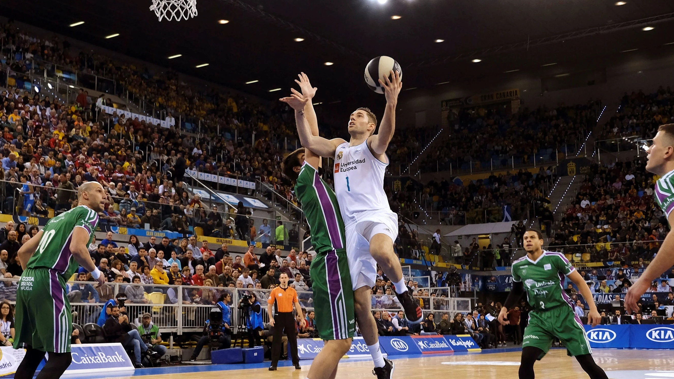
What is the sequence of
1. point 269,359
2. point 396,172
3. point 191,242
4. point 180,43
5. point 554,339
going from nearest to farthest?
point 554,339 < point 269,359 < point 191,242 < point 180,43 < point 396,172

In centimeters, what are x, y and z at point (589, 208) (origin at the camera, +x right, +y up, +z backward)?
(1137, -86, -3277)

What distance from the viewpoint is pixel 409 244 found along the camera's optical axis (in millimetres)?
29747

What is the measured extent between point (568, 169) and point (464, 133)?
6.68 meters

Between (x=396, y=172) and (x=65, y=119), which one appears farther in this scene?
(x=396, y=172)

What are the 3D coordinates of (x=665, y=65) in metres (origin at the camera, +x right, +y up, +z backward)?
(16.66, 6.26, -36.74)

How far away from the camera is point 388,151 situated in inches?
1625

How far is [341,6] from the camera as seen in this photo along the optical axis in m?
27.4

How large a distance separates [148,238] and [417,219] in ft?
58.5

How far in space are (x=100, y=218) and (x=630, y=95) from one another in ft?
92.1

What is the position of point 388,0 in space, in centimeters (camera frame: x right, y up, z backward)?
(185, 685, -2644)

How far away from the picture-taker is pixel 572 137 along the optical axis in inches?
1431

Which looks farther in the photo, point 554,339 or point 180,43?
point 180,43

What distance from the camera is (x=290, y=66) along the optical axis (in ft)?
114

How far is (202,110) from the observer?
1289 inches

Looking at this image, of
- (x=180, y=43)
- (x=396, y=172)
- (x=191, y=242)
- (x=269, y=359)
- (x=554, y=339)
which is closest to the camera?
(x=554, y=339)

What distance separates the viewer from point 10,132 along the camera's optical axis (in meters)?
21.3

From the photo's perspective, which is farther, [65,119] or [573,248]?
[573,248]

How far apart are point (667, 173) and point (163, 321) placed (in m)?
14.1

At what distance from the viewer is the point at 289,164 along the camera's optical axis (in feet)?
21.6

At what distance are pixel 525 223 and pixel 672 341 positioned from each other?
9.84 meters

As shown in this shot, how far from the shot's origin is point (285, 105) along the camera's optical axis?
1498 inches

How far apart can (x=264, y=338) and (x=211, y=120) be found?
54.0ft
